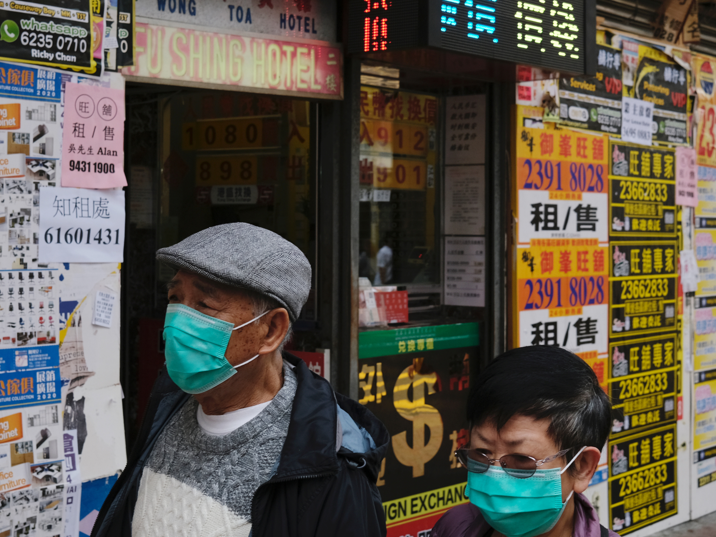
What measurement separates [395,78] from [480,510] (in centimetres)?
358

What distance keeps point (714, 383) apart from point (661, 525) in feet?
4.04

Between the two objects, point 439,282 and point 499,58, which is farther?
point 439,282

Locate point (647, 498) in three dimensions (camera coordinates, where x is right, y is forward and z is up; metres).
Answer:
(1.97, 6.73, -1.57)

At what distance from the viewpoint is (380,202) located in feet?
17.6

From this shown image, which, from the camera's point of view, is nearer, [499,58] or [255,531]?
[255,531]

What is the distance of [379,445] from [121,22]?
7.77 feet

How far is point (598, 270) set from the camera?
20.8 ft

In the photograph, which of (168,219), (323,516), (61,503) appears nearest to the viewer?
(323,516)

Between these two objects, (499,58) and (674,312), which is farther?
(674,312)

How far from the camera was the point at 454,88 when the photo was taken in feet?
18.8

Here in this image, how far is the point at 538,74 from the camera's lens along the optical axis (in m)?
5.37

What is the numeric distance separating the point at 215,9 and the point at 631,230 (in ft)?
11.4

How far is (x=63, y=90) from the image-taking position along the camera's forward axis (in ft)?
12.0

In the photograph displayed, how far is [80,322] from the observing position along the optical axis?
376 centimetres

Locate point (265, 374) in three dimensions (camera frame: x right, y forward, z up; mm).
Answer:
(-216, 2256, -247)

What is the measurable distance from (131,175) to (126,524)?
382cm

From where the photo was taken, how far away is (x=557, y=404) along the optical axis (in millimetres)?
2072

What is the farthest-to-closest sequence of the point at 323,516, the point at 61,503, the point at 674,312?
the point at 674,312, the point at 61,503, the point at 323,516

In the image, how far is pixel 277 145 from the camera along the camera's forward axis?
5244mm

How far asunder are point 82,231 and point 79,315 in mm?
329

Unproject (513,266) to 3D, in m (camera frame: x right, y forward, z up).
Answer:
(0.91, 5.70, 0.01)

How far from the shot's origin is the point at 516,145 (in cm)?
569
